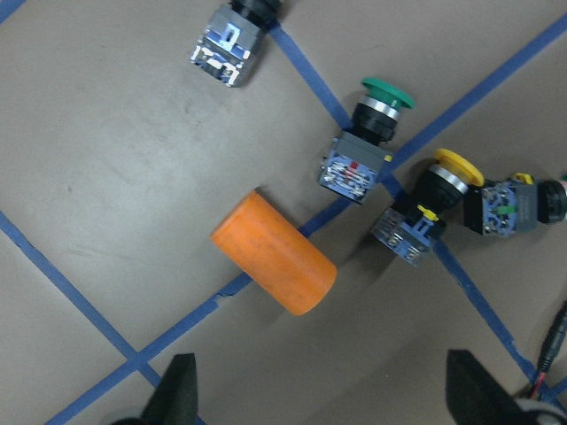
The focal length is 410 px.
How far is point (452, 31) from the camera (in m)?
0.285
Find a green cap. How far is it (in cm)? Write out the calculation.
Pixel: (381, 90)
Edges: (361, 81), (413, 107)
Apparent size = √((413 - 361)² + (107 - 81)²) = 58 px
Physical size ≈ 3.7 cm
Depth = focal length · physical size / apparent size = 410 · 3.7 / 58 = 26.2 cm
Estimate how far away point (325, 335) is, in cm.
32.3
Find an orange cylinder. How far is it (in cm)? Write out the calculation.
Pixel: (259, 239)
Edges: (230, 213), (322, 299)
Apparent size = √((322 - 230)² + (299 - 213)²) = 126 px
Physical size ≈ 8.1 cm
Depth = focal length · physical size / apparent size = 410 · 8.1 / 126 = 26.4 cm
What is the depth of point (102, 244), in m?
0.301
